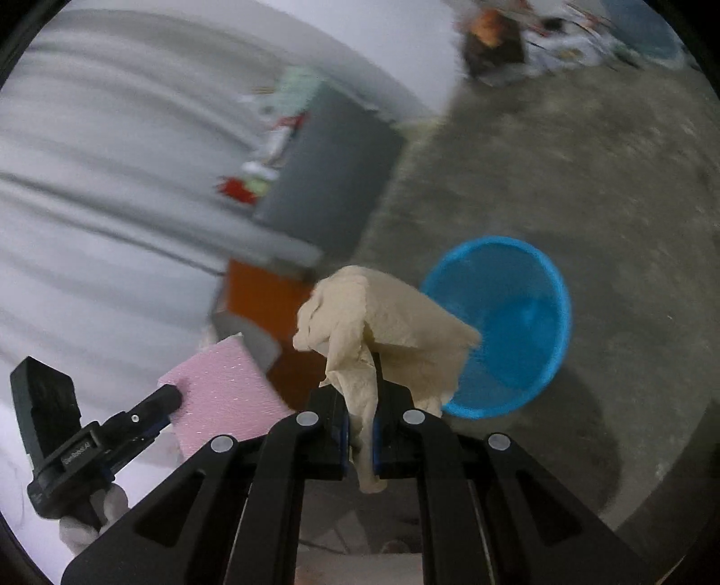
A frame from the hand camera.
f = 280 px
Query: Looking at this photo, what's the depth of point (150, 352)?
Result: 1031 mm
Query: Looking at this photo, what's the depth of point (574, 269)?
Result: 419 mm
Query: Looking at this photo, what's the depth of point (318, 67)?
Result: 795 mm
